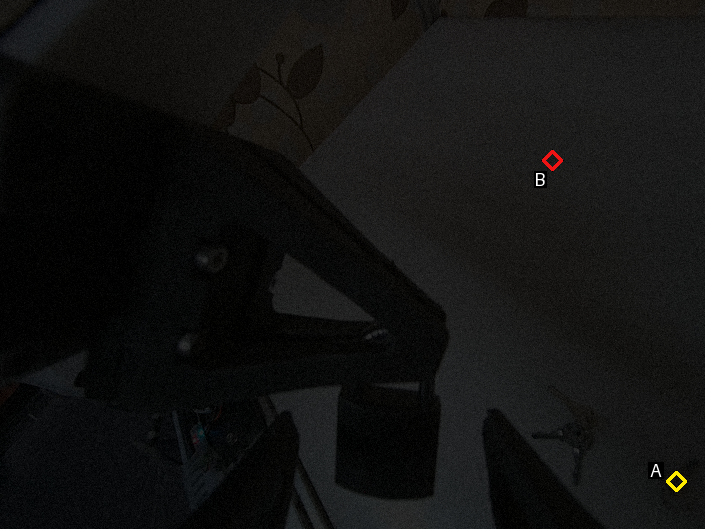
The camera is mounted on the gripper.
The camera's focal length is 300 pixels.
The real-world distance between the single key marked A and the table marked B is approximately 30.8 cm.
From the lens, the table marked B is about 33.7 cm away.
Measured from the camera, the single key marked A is 18.1 cm away.
